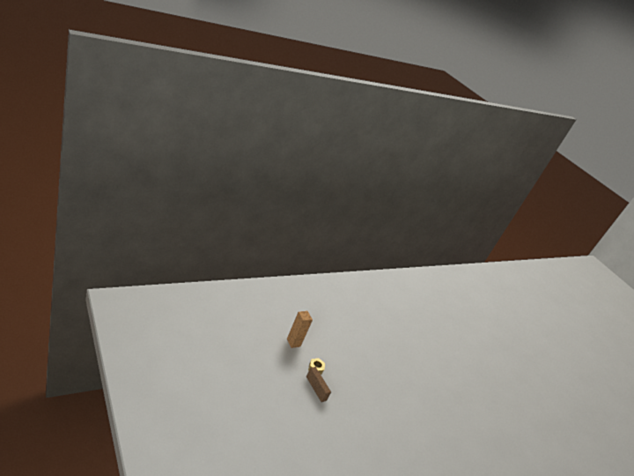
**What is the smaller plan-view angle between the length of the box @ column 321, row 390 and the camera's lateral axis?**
about 60°

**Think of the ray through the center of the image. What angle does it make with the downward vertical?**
about 57°

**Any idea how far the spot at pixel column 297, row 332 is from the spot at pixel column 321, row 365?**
about 7.1 centimeters

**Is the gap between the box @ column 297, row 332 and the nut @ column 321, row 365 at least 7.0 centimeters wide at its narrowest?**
nope

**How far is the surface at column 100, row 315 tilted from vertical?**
about 90°

